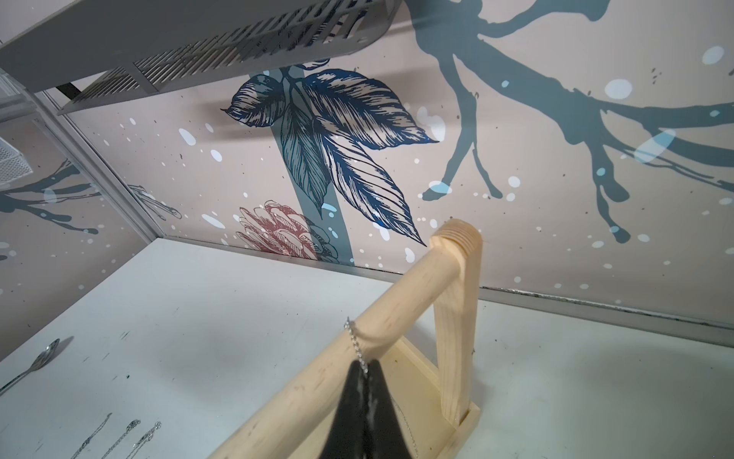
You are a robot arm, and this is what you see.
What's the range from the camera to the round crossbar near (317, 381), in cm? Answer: About 9.8 cm.
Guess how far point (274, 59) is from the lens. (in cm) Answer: Around 16.5 cm.
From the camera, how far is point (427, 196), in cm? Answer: Approximately 36.6 cm.
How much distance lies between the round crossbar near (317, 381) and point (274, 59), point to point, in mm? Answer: About 173 mm.
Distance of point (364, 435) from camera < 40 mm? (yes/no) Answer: No
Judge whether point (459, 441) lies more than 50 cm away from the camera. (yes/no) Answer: No
